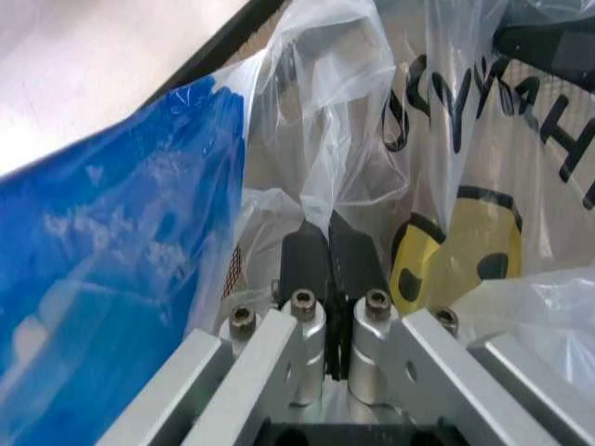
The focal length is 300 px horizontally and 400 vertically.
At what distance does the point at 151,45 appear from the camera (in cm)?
37.3

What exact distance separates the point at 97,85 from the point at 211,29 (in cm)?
17.1

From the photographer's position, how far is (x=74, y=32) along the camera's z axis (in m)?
0.294

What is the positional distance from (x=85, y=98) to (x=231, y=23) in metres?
0.225

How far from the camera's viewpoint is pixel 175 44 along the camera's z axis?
1.316 feet

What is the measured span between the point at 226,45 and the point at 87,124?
0.220 meters

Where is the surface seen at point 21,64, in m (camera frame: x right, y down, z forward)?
(-0.249, -0.110, 0.272)

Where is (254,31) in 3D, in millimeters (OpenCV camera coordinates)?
(-70, -249, 512)

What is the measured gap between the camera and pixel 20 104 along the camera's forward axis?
293 millimetres

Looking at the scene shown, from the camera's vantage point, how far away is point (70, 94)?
1.067 feet

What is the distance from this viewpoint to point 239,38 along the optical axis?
1.620ft

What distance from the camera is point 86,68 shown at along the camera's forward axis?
0.324 metres

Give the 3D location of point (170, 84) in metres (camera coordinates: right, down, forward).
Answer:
(-0.179, -0.153, 0.430)

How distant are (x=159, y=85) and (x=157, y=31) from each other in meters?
0.067

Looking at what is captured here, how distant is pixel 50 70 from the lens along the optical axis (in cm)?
29.6

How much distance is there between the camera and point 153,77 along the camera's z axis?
1.331 ft
